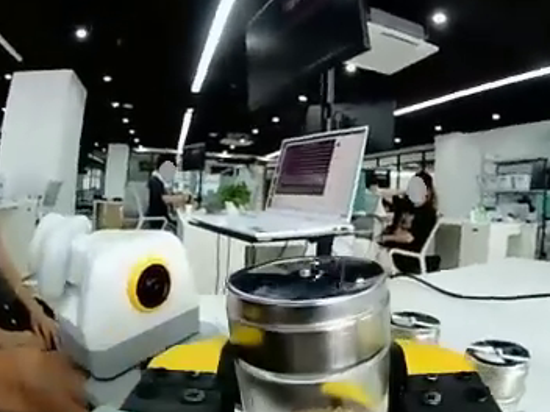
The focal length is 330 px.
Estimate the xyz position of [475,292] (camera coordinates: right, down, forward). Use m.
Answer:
(0.402, 0.182, 0.564)

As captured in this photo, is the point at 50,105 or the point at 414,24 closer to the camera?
the point at 414,24

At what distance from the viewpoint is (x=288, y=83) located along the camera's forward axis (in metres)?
0.857

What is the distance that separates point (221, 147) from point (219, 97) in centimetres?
91.7

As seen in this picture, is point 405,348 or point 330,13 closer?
point 405,348

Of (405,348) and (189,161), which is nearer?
(405,348)

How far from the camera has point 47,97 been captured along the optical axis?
370.7 cm

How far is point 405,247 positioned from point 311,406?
250.1cm

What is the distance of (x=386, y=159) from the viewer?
5717 millimetres

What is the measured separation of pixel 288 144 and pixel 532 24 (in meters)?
3.408

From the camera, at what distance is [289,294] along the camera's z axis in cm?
8.9

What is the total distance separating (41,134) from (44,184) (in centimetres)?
70.0

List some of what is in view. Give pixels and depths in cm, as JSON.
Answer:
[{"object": "seasoning bottle", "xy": [313, 390], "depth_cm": 8.3}]

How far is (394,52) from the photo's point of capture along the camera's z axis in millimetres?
2924

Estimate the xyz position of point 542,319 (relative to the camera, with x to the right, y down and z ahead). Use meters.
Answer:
(0.409, 0.185, 0.365)

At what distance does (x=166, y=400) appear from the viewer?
0.068 meters

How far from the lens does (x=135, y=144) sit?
20.217 ft

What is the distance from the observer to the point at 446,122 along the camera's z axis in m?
5.116
